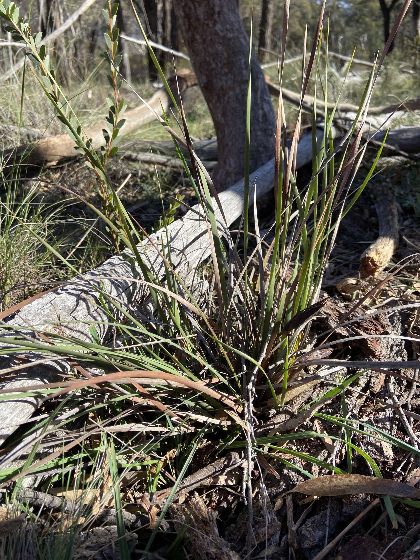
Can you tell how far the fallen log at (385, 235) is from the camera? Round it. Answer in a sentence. In camera coordinates, the fallen log at (385, 235) has a depth of 169 cm.
